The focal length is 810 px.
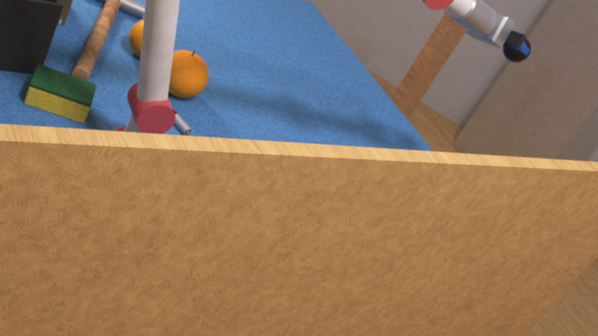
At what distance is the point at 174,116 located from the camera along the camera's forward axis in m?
1.071

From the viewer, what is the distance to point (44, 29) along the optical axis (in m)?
1.141

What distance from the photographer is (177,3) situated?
3.192 feet

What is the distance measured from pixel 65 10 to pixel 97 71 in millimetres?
129

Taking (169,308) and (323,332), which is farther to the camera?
(323,332)

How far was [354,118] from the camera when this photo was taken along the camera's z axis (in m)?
1.540

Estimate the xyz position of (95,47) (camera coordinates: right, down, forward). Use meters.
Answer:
(-0.319, -0.188, 1.269)

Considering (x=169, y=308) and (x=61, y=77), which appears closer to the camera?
(x=169, y=308)

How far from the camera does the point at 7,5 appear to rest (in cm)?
109.1

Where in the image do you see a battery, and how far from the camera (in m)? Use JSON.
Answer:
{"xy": [181, 125], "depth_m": 1.237}

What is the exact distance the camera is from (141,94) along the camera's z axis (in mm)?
1051

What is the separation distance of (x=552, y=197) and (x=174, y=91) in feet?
1.950

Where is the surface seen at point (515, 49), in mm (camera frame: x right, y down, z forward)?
(332, -182, 1246)

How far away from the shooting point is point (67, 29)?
1.323m

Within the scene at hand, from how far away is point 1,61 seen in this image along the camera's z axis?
3.759 feet

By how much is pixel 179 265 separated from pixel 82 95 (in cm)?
42.0

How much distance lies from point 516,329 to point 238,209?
76.4cm

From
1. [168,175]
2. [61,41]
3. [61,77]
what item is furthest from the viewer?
[61,41]

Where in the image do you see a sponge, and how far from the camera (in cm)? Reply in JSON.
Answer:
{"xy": [60, 93], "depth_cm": 111.6}
